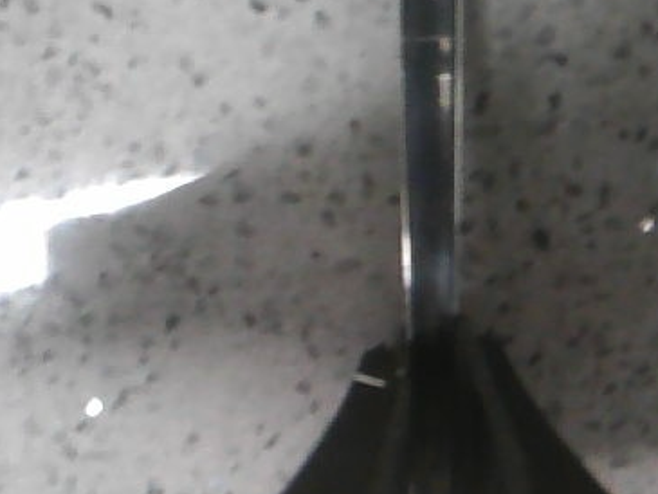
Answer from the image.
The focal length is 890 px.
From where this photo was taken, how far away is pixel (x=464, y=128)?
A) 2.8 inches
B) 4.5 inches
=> B)
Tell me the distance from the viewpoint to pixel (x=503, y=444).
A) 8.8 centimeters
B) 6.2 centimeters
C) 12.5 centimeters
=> A)
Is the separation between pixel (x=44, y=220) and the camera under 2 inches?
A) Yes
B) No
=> B)
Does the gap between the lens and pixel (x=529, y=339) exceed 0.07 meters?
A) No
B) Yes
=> B)
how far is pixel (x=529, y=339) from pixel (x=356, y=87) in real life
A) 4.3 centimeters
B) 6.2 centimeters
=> A)
